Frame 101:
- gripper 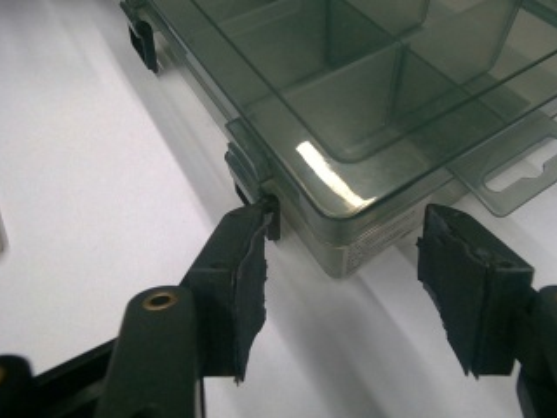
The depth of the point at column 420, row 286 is 12.6 centimeters.
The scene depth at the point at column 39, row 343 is 13.0 centimeters.
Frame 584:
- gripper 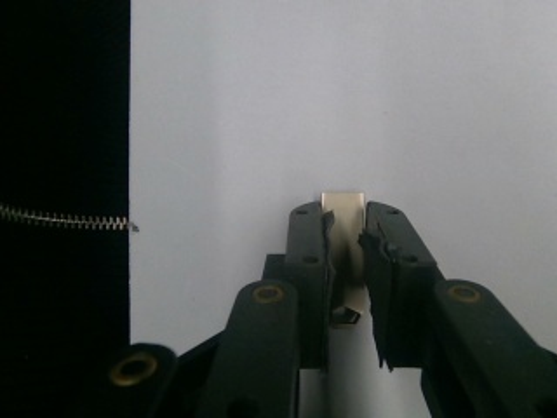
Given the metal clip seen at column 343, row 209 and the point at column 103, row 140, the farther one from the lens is the point at column 103, row 140.
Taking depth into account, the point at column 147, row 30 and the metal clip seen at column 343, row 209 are 8.4 centimeters apart.
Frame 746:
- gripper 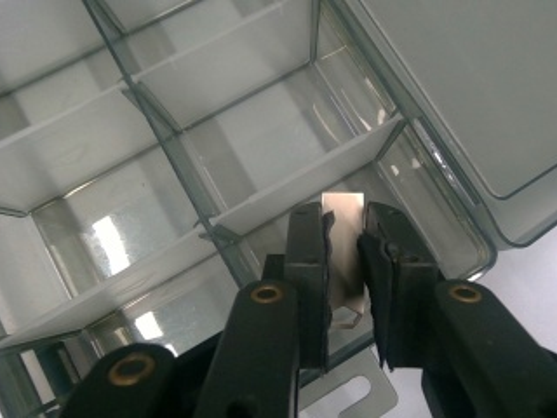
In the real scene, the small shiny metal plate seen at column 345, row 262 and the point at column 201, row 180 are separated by 7.6 centimeters, point to point.
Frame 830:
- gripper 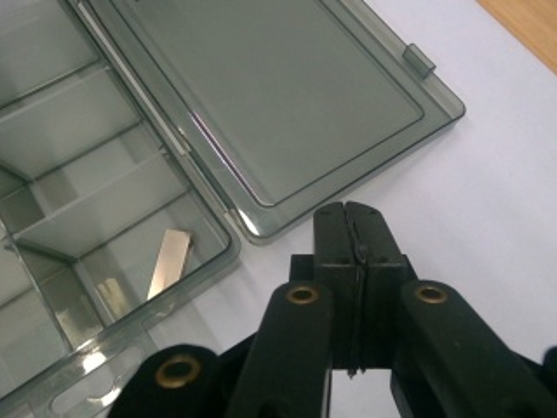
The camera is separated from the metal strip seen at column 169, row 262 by 17.6 centimeters.
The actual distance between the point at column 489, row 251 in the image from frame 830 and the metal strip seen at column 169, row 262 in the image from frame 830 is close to 15.4 centimeters.
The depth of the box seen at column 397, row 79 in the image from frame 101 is 12.3 centimeters.
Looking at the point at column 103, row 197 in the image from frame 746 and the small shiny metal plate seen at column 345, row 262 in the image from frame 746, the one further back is the point at column 103, row 197 in the image from frame 746.
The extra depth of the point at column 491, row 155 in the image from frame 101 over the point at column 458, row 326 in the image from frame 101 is 3.3 centimeters.
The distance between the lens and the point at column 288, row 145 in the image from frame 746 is 14.9 centimeters.
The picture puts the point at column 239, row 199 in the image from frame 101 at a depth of 15.3 centimeters.
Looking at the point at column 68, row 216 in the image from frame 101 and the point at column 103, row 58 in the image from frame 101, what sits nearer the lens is the point at column 68, row 216 in the image from frame 101.
